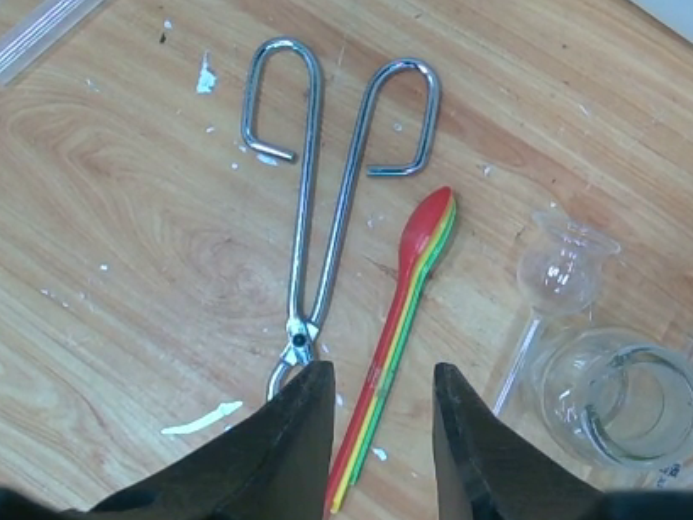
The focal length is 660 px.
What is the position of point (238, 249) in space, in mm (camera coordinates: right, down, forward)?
(-43, -4, 270)

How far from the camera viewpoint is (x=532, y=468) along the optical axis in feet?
0.27

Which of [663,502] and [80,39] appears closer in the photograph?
[663,502]

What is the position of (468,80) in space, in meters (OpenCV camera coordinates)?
(0.050, -0.072, 0.266)

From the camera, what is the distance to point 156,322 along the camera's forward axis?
271mm

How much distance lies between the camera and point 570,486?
0.249 feet

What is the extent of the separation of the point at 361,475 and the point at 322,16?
185mm

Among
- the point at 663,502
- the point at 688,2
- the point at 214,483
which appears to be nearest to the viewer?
the point at 663,502

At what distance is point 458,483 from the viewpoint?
0.08m

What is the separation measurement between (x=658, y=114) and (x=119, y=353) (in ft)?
0.78

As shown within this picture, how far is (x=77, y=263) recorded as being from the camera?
0.909 feet

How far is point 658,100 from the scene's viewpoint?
10.09 inches

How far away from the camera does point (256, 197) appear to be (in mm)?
271

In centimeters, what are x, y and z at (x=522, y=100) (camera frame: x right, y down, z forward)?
(7.1, -6.4, 26.3)

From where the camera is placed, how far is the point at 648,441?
17.2 cm

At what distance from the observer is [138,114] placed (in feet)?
0.92

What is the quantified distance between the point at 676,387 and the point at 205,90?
8.23 inches

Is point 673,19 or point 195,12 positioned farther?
point 195,12

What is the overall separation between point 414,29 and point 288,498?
0.22 meters

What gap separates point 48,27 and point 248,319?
0.15 meters

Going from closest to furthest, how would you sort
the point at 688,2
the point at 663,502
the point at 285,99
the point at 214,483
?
the point at 663,502
the point at 214,483
the point at 688,2
the point at 285,99

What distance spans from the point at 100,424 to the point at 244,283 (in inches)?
3.17
